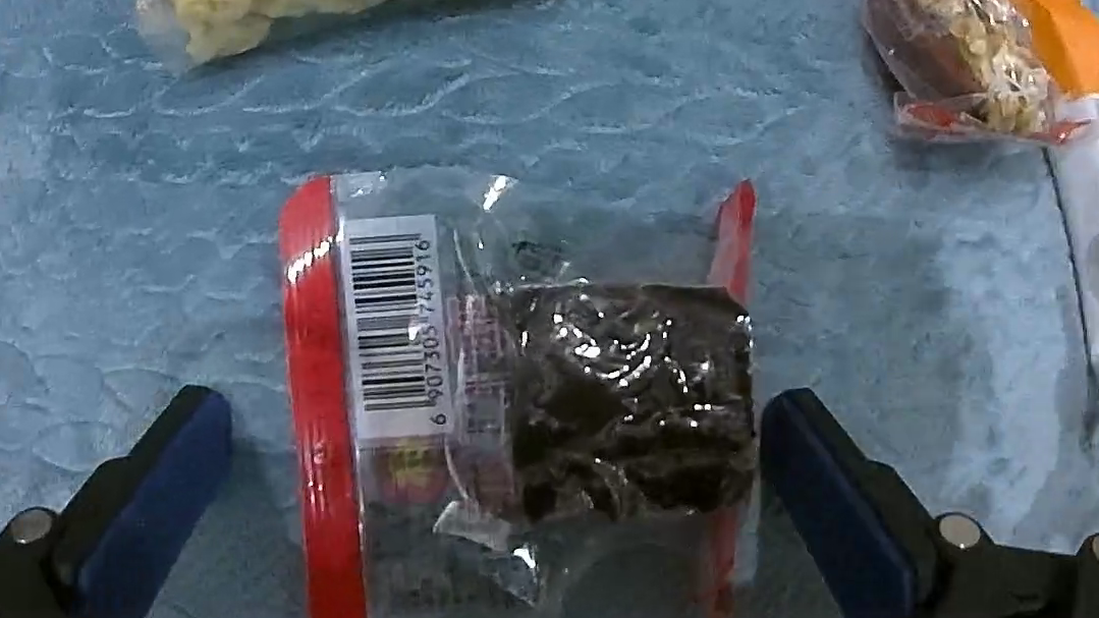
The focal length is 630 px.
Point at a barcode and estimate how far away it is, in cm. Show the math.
Location: (391, 258)
Opposite edges: (389, 218), (401, 437)
Size in the image = √((401 − 389)² + (437 − 218)²) = 219 px
Real size ≈ 4.0 cm
Depth = focal length × real size / size in the image = 630 × 4.0 / 219 = 11.5 cm
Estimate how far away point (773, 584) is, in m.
0.096
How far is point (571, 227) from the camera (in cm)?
11.5
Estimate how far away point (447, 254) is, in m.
0.114
